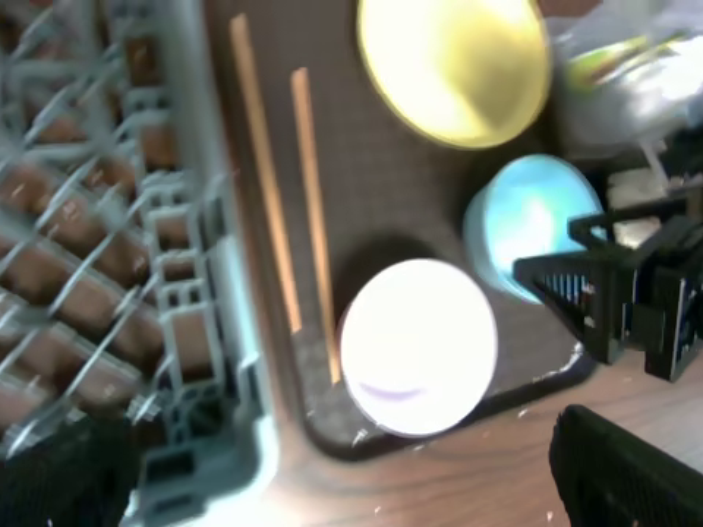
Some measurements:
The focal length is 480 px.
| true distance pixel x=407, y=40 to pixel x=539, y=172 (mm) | 158 |
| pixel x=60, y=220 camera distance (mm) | 296 |
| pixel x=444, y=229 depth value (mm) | 402 |
